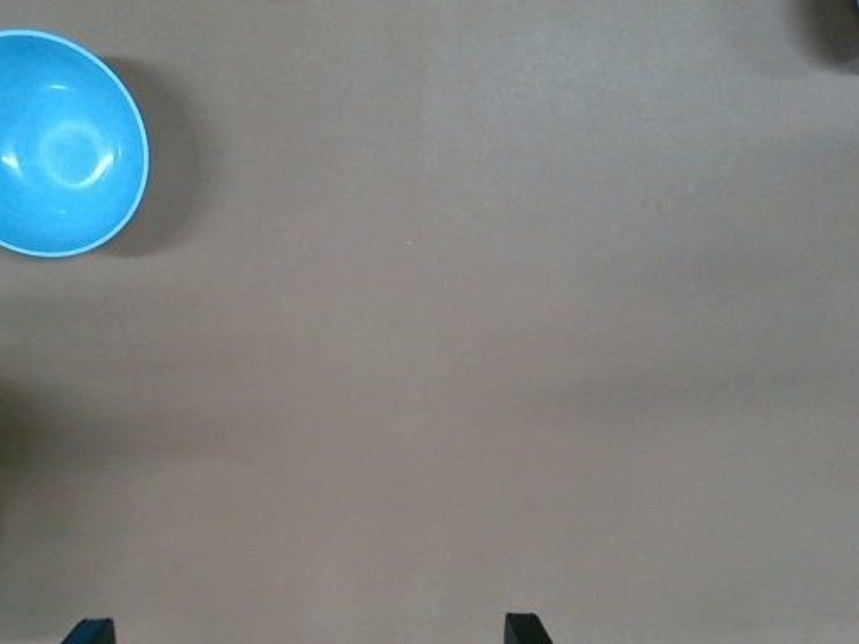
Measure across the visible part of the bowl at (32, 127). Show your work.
Actual size ≈ 13.6 cm
Edges: (35, 31), (35, 256)
Apparent size = 256 - 31 = 225 px
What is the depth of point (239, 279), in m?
0.497
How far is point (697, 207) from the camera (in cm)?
51.4
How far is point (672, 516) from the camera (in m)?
0.600
